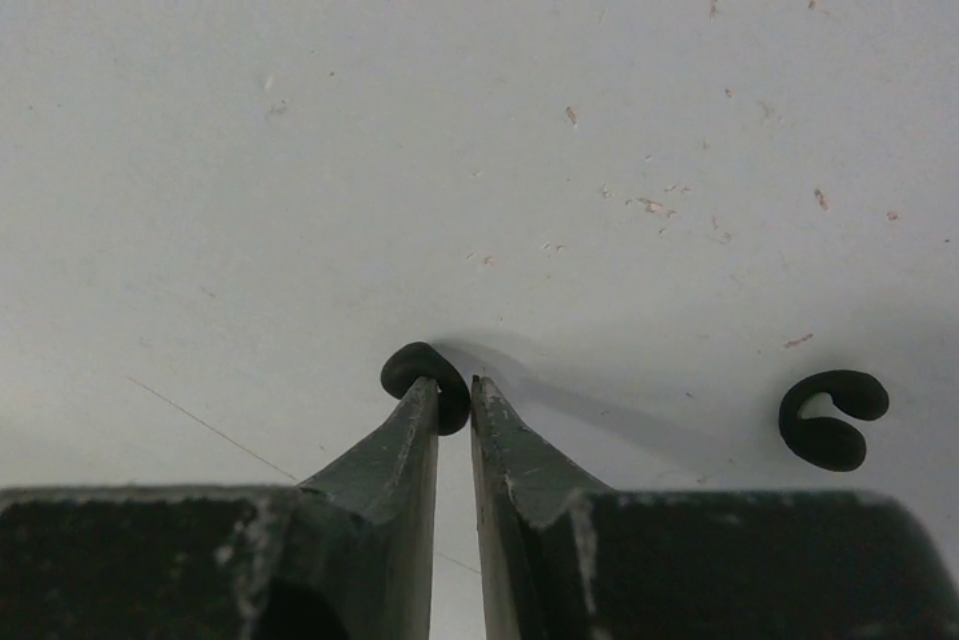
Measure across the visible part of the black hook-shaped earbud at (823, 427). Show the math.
Physical size ≈ 2.6 cm
Opposite edges: (808, 460), (851, 371)
Size in the image = sqrt((851 - 808)^2 + (460 - 371)^2) = 99 px
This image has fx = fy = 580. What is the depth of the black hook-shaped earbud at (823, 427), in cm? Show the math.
Distance = focal length * physical size / size in the image = 580 * 2.6 / 99 = 15.2 cm
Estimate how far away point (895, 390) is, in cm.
15.2
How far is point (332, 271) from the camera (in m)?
0.153
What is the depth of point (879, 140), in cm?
12.8
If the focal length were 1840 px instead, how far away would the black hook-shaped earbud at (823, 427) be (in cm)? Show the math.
Distance = focal length * physical size / size in the image = 1840 * 2.6 / 99 = 48.3 cm
